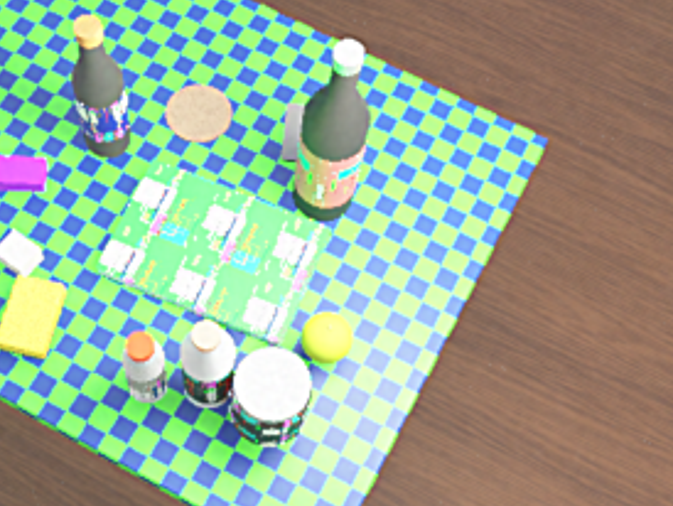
Q1. How far off is the bottle at 332,141 from whoever took this picture (millimeters)? Roughly is fine.
A1. 1153

Q2. What distance separates the jar at 271,396 from the camera (millimeters)? Roughly is fine.
A2. 1114

Q3. Between the block at 20,173 and the surface at 303,399, which is nearer the lens?
A3. surface at 303,399

Q4. How far away from the viewer does the surface at 359,15 sit (millimeters)? Roughly is fine.
A4. 2597

Q5. What distance separates the surface at 178,207 from the camera (millimeters)? Roughly is fine.
A5. 1295

Q6. How far away from the viewer does the surface at 38,283 sit (millimeters)? Roughly is fine.
A6. 1221

Q7. For the log: distance between the block at 20,173 and the jar at 271,396 (millimeters)? Roughly is fine.
A7. 441

Q8. What's the depth of the surface at 266,359 in this frame (millimeters)? Roughly is fine.
A8. 1131

